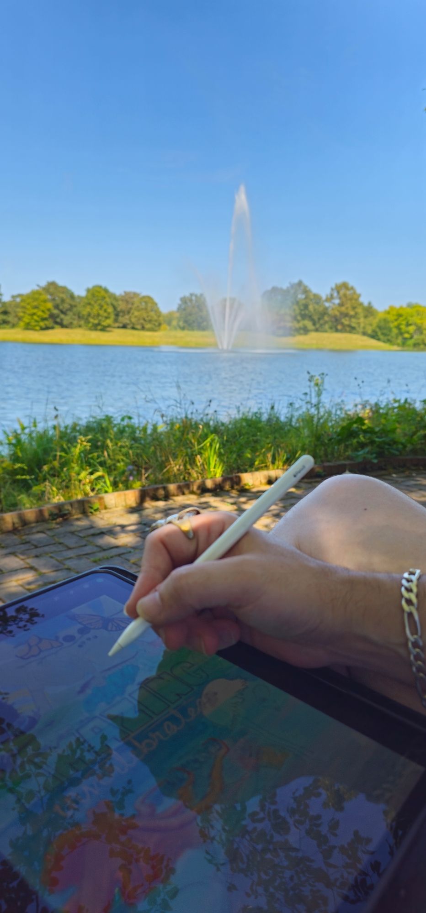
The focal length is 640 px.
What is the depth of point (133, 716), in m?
0.37
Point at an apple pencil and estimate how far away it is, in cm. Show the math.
Pixel: (230, 536)
Endpoints: (108, 654), (311, 457)
Size in the image = sqrt((311 - 108)^2 + (654 - 457)^2) = 283 px
Actual size ≈ 15.2 cm
Distance from the camera = focal length * actual size / size in the image = 640 * 15.2 / 283 = 34.4 cm
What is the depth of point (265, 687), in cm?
37.2
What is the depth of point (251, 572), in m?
0.32
